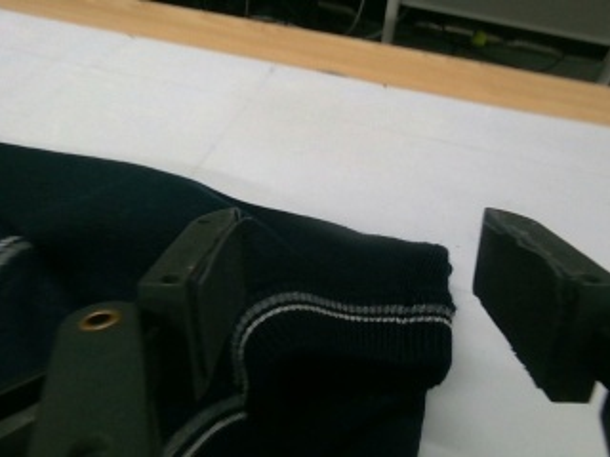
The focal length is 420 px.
Prompt: When you look at this photo, can you tell me which of the two, the spot at pixel <607, 231> or the spot at pixel <44, 303>, is positioned farther away from the camera that took it? Reply in plain English.
Response: Between the spot at pixel <44, 303> and the spot at pixel <607, 231>, the one that lies farther from the camera is the spot at pixel <607, 231>.

Prompt: Is the spot at pixel <284, 40> further back in the scene than the spot at pixel <382, 105>? (Y/N)
Response: Y

Prompt: Estimate how far the spot at pixel <237, 99> lies from the spot at pixel <389, 130> in the physical scene. Measure in meters. Reply in plain English.
Response: The real-world distance between the spot at pixel <389, 130> and the spot at pixel <237, 99> is approximately 0.100 m.

